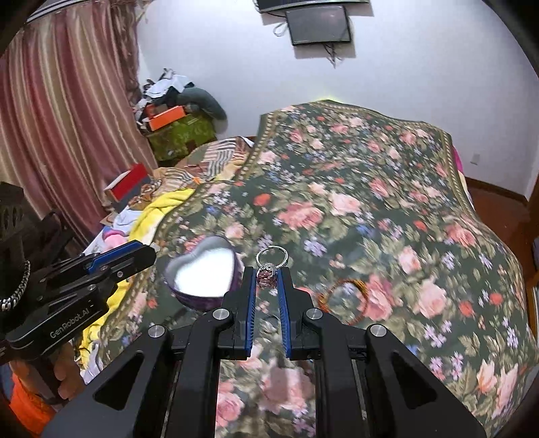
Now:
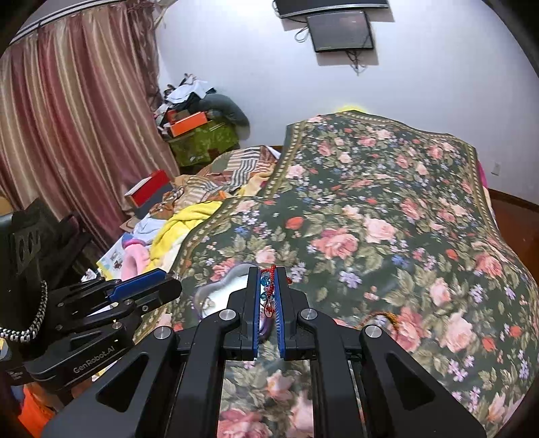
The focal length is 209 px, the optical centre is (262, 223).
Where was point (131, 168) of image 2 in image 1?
[111, 163]
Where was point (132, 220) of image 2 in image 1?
[112, 214]
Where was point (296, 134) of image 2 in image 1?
[269, 123]
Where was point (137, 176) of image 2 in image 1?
[116, 171]
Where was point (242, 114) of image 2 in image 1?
[219, 107]
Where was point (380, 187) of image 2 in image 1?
[350, 168]
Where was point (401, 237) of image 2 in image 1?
[366, 210]
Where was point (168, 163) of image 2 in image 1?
[147, 158]
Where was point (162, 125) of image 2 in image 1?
[141, 120]
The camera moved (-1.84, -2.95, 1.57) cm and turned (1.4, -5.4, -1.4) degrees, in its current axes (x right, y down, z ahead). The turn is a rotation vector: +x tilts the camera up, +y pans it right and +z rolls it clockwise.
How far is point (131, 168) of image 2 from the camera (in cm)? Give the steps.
In image 1: (111, 163)
Lens distortion: too large to triangulate
Depth ≈ 150.7 cm
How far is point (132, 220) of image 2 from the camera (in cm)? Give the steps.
In image 1: (112, 214)
Lens distortion: too large to triangulate
Depth ≈ 116.0 cm
